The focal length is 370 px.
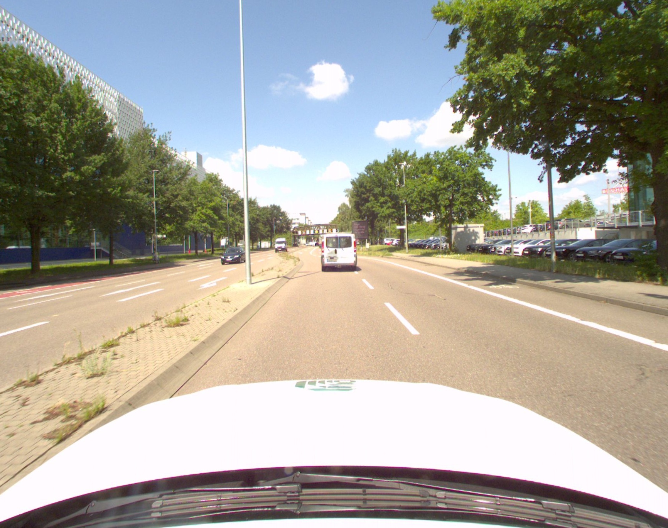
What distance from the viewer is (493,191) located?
92.6 ft

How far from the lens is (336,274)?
17.9 m

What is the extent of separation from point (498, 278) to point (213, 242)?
65.6m

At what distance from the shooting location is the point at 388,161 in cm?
4965

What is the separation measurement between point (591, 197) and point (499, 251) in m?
40.8

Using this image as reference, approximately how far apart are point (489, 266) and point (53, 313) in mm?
18336

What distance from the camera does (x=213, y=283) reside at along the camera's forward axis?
1587cm

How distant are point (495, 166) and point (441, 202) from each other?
4864mm

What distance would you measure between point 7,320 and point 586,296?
1491 centimetres

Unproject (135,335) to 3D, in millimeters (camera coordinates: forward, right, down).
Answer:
(5602, -2991, 1051)

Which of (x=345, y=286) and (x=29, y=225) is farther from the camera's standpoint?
(x=29, y=225)

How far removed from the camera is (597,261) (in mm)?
16831

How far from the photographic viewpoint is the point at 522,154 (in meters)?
14.5

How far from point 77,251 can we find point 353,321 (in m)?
59.5

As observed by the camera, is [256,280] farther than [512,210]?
No

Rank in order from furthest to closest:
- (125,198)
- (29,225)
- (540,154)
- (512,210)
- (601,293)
1. (125,198)
2. (29,225)
3. (512,210)
4. (540,154)
5. (601,293)

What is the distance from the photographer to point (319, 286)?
42.7ft

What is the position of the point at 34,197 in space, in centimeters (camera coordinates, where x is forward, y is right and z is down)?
(2075, -1734, -380)

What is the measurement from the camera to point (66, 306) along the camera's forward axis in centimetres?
1157

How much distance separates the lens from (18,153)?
23.3 m

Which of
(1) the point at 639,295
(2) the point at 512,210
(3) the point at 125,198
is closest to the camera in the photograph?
(1) the point at 639,295

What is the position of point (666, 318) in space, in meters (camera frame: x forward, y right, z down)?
(7.48, 6.34, 1.00)

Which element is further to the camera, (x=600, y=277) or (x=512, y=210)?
(x=512, y=210)
